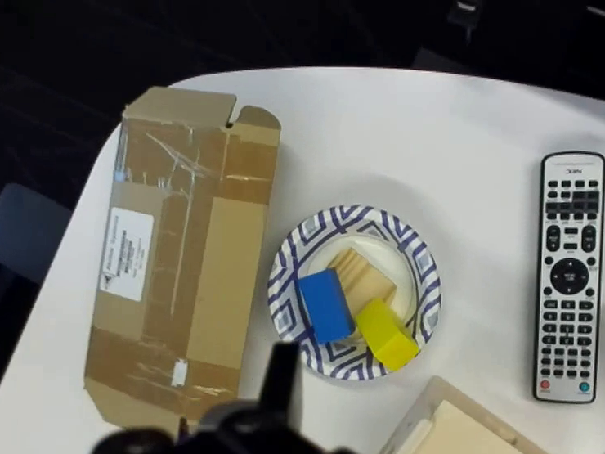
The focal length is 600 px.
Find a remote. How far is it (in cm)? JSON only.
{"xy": [569, 278], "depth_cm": 49.0}
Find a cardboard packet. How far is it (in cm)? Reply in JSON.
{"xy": [181, 269], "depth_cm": 49.3}
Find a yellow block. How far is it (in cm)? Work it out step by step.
Location: (387, 334)
Endpoints: (363, 306), (405, 364)
Apparent size = sqrt((405 - 363)**2 + (364 - 306)**2) = 72 px
True size ~ 6.3 cm
Distance from the camera = focal length * true size / apparent size = 600 * 6.3 / 72 = 52.5 cm
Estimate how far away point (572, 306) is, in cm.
49.2
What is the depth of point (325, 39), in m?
1.359
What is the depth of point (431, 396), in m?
0.481
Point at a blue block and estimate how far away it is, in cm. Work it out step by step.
Location: (327, 307)
Endpoints: (315, 273), (337, 341)
Apparent size = sqrt((337 - 315)**2 + (341 - 273)**2) = 71 px
True size ~ 6.0 cm
Distance from the camera = focal length * true size / apparent size = 600 * 6.0 / 71 = 50.7 cm
